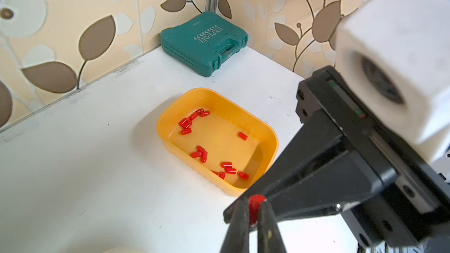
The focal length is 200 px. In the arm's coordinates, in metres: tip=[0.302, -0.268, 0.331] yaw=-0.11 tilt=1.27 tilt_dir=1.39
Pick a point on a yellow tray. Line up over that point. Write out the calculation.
Yellow tray: pixel (251, 154)
Where the gripper would land: (254, 211)
Error right in the picture ≈ 0.066 m
Error up in the picture ≈ 0.216 m
Picture right, in the arm's axes = (cos(yaw), sin(yaw)) = (cos(-0.11), sin(-0.11)) = (0.994, -0.110)
Picture up, in the arm's axes = (-sin(yaw), cos(yaw)) = (0.110, 0.994)
Move = error right · picture right + error up · picture up = 0.066 · (0.994, -0.110) + 0.216 · (0.110, 0.994) = (0.089, 0.207) m
New position = tip + move = (0.302, -0.268) + (0.089, 0.207) = (0.391, -0.061) m
Distance to move = √(0.089² + 0.207²) = 0.225 m
Lined up before the move (within 0.02 m)? 0.225 ≥ 0.02, so no
